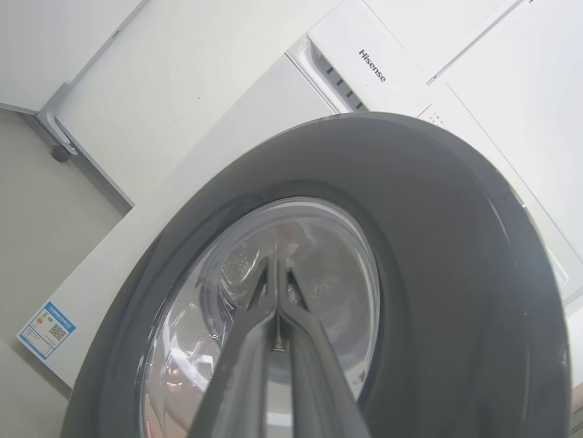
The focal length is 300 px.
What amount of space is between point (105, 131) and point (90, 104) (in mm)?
93

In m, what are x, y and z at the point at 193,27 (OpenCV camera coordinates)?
(-0.275, -0.539, 0.797)

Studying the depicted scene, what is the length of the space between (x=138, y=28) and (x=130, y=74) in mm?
131

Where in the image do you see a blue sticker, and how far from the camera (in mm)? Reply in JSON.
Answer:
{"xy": [45, 330], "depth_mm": 445}

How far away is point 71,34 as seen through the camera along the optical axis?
0.721 m

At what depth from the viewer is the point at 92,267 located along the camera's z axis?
1.422 ft

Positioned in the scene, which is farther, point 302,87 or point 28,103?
point 28,103

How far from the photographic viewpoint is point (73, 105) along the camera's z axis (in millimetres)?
866

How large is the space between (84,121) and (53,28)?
271mm

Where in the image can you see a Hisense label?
[371,66]

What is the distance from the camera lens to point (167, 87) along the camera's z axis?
2.743 ft

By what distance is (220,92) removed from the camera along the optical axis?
0.825 m

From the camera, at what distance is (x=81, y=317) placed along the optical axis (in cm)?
44.1

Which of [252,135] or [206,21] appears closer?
[252,135]

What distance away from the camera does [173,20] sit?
0.797 metres

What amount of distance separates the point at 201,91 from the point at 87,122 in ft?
1.278

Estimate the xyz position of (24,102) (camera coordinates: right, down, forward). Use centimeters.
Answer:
(-80.1, -35.0, 80.4)

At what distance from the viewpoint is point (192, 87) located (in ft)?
2.725

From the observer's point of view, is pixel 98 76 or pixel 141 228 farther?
pixel 98 76
